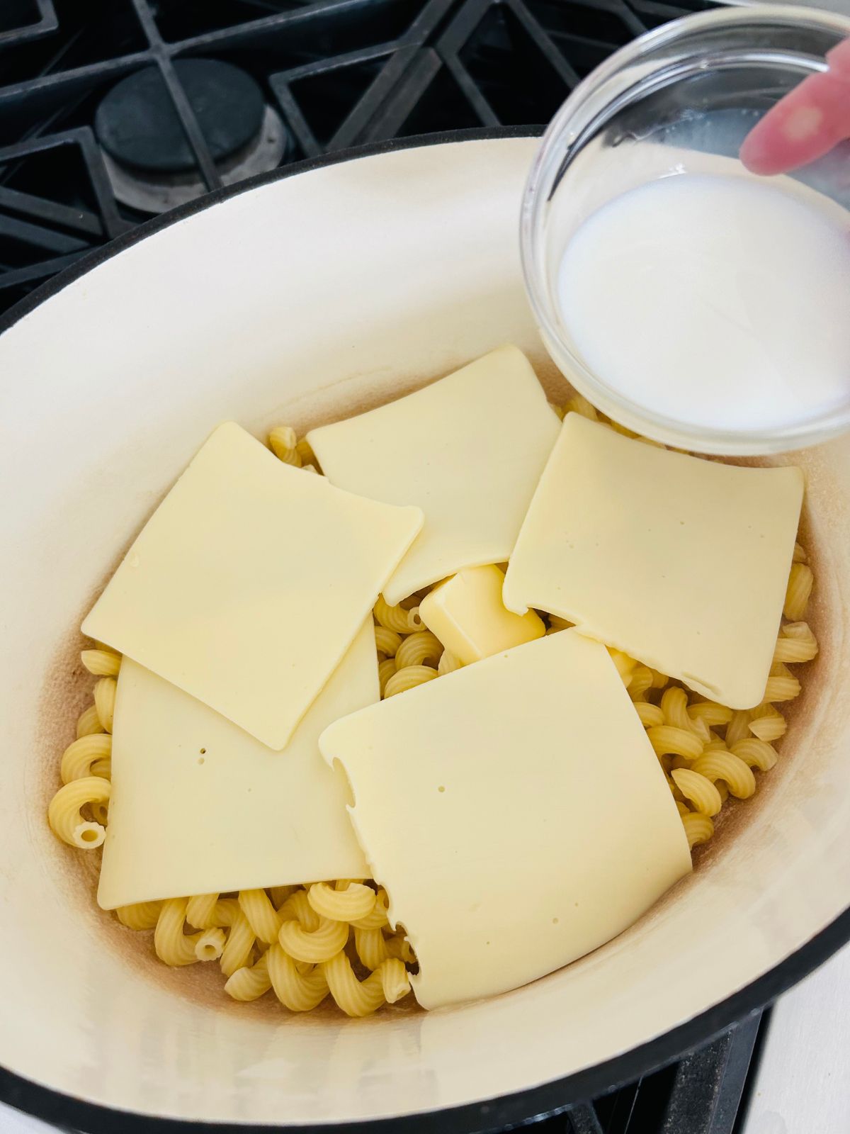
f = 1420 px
The 3D distance between the square cheese slice at (510, 814) and the single pasta piece at (175, 935) comes to 9cm.
In camera coordinates, the black burner cap at (158, 118) has a depth of 46cm.
The square cheese slice at (510, 814) has a depth from the camera of 38cm.
Pixel (674, 559) appears at a camera distance of 40cm.
A straight line from the black burner cap at (158, 118) to pixel (394, 279) would be 10cm long.
The 3D distance between pixel (2, 729) and pixel (211, 347) comes to 12cm.
